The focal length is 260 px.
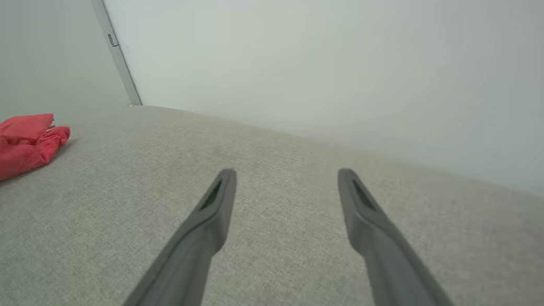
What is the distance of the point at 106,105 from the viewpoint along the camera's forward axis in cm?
83.2

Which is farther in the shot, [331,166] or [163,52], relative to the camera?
[163,52]

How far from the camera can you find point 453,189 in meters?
0.238

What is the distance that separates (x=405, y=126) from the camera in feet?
1.416

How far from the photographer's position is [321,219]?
0.208 m

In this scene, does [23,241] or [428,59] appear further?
[428,59]

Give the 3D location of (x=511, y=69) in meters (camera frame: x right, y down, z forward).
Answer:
(0.321, -0.113, 0.318)

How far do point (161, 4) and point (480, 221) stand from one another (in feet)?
2.483

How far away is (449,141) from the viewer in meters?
0.401

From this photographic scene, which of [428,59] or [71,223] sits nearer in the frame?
[71,223]

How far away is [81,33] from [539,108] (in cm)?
103.2

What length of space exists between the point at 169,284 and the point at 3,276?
225mm

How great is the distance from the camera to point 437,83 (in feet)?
1.236

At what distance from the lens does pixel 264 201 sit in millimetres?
232

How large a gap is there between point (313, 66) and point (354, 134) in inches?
5.97

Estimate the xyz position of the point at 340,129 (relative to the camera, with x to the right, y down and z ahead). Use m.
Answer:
(0.138, -0.047, 0.507)

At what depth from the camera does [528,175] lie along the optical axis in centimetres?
35.7

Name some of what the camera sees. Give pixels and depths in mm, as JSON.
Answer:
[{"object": "pale wall", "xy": [367, 55], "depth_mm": 417}, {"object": "metal post", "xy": [112, 45], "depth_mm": 800}, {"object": "garment", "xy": [3, 149], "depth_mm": 295}]
